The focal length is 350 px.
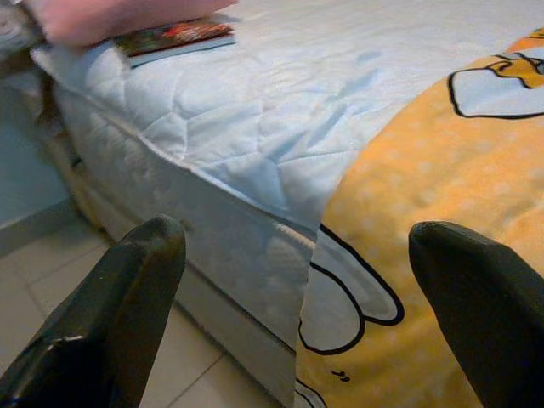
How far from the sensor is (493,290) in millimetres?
68

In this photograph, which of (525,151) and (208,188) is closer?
(525,151)

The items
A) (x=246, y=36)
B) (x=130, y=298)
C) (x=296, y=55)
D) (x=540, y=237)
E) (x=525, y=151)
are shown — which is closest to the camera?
(x=130, y=298)

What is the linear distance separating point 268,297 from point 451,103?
12.04 inches

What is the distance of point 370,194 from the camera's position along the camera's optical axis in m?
0.284

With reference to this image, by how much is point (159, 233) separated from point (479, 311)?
7.5 centimetres

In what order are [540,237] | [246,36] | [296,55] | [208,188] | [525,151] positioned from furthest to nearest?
[246,36], [296,55], [208,188], [525,151], [540,237]

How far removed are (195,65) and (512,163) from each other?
0.454 metres

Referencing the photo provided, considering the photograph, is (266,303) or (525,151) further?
(266,303)

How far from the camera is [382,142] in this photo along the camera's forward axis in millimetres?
323

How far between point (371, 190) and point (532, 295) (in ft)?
0.747

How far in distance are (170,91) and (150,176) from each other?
5.77 inches

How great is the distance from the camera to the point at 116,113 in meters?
0.578

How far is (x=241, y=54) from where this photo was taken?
22.24 inches

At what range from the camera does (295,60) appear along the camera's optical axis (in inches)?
20.65

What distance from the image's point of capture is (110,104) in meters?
0.582

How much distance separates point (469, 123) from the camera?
316 mm

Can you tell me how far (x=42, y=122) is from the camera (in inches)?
32.35

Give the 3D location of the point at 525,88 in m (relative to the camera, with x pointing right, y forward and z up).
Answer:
(0.268, 0.361, 0.118)

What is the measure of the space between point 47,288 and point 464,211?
1023 millimetres

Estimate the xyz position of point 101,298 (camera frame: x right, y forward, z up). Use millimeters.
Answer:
(-30, 60, -17)

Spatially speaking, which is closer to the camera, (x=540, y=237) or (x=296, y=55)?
(x=540, y=237)

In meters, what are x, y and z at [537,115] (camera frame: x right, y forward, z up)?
(0.237, 0.306, 0.077)
